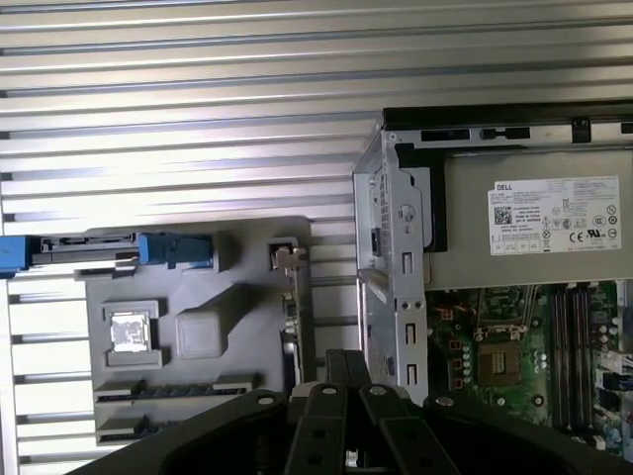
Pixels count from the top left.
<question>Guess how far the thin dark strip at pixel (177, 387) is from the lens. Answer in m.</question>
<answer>Around 0.370 m.</answer>
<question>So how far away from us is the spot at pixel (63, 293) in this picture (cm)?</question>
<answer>The camera is 37.9 cm from the spot at pixel (63, 293).</answer>
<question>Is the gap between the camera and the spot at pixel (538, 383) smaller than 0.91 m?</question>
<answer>Yes</answer>
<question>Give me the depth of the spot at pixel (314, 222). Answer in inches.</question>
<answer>About 14.9 in.</answer>
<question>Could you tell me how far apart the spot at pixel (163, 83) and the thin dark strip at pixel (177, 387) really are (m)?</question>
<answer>About 0.292 m, straight-line.</answer>
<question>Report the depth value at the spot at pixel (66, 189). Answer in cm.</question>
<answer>Depth: 37.8 cm.</answer>
